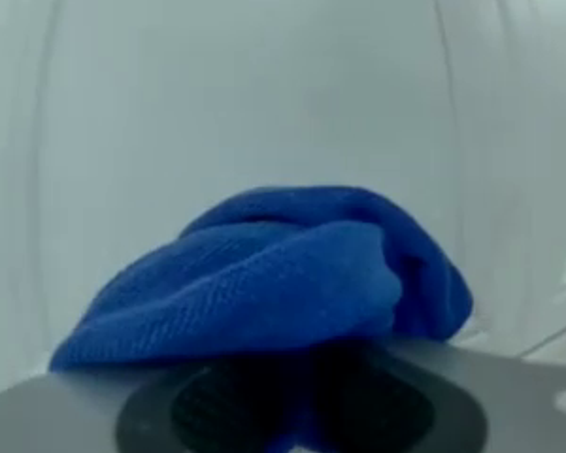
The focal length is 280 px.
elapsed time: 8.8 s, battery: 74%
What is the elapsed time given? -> 8.8 s
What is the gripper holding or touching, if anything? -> A crumpled blue cloth
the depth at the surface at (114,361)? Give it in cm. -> 6.5
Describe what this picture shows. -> A bunched-up blue cloth sits at the dark fingers of a gripper, with a plain pale surface behind it.
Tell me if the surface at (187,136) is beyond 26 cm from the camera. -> no
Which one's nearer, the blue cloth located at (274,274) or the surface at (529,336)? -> blue cloth located at (274,274)
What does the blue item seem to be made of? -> It seems to be made of soft, textured fabric.
